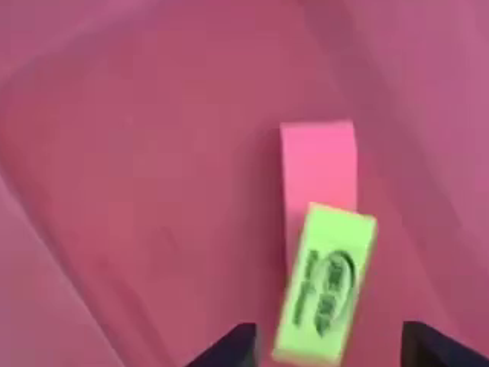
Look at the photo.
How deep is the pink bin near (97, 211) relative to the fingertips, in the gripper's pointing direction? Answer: About 2.1 inches, forward only.
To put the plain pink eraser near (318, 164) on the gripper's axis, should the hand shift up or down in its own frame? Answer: Move the gripper up.
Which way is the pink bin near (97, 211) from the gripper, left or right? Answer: Should be left.
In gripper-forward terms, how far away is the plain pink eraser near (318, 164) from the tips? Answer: Close to 2.0 inches.
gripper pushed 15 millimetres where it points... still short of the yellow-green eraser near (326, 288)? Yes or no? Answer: Yes.
